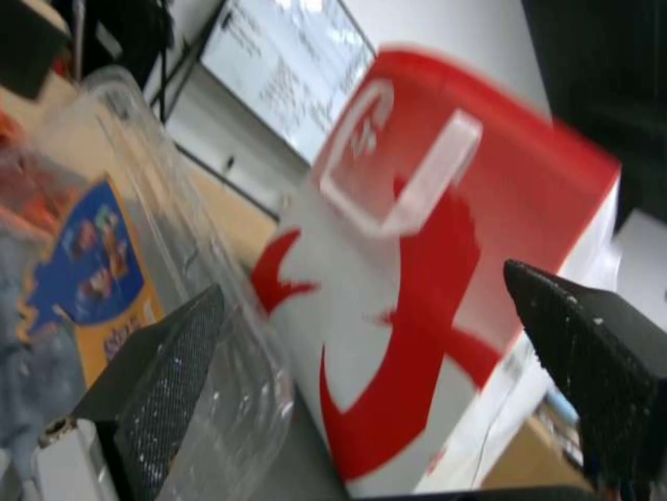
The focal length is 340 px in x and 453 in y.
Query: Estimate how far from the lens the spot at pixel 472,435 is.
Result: 280 millimeters
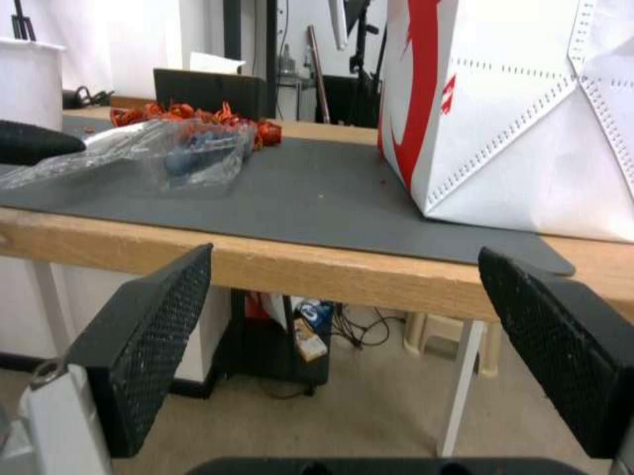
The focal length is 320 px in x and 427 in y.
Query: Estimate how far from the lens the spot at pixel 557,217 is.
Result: 269 millimeters
